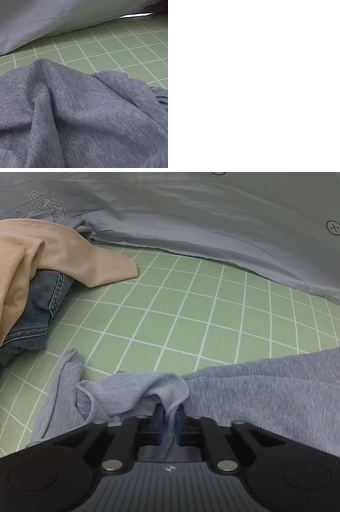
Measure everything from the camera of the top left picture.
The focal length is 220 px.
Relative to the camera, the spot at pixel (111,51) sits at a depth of 37.5 centimetres.
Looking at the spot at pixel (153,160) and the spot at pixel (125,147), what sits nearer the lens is the spot at pixel (153,160).
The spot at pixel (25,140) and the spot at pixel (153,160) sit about 12.1 centimetres from each other.
